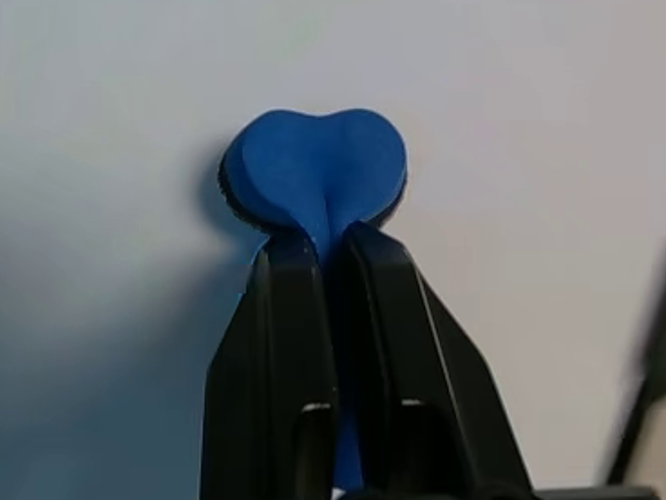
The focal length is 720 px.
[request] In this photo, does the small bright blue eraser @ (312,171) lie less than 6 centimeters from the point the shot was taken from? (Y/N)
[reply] N
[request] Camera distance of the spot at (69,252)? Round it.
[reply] 18 centimeters or so.
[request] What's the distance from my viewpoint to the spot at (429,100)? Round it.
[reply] Depth: 18 centimeters.
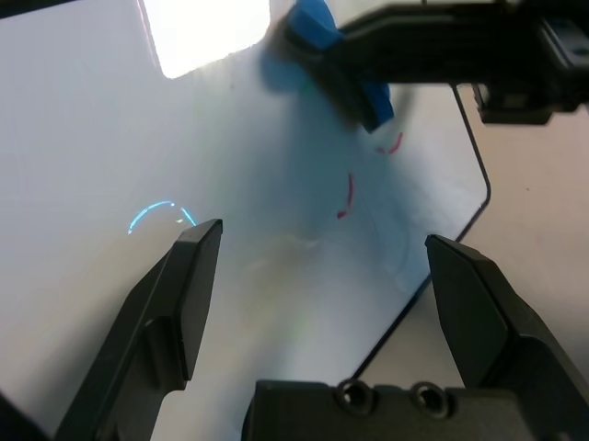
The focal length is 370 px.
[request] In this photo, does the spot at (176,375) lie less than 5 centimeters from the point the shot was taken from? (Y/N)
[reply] N
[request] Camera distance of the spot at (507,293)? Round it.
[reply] 9 centimeters or so.
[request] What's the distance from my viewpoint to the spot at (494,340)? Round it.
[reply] Depth: 8 centimeters.
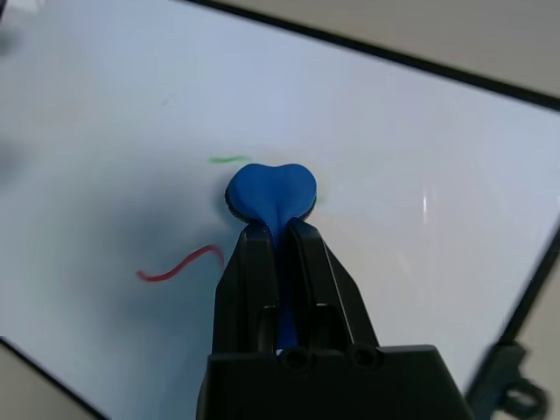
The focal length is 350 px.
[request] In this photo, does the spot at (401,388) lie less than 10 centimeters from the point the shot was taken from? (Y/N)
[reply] Y
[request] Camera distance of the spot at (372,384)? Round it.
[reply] 6 centimeters or so.
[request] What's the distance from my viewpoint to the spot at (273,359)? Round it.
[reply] Depth: 7 centimeters.
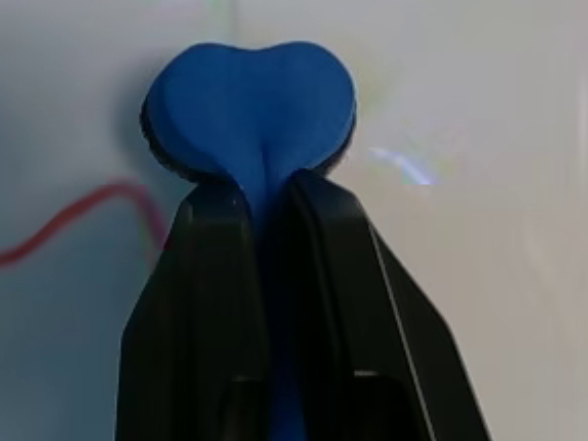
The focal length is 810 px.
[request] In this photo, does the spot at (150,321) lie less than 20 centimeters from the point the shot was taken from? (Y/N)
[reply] Y
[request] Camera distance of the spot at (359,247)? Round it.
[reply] 11 centimeters or so.
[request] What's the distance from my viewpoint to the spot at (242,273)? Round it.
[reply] Depth: 10 centimeters.
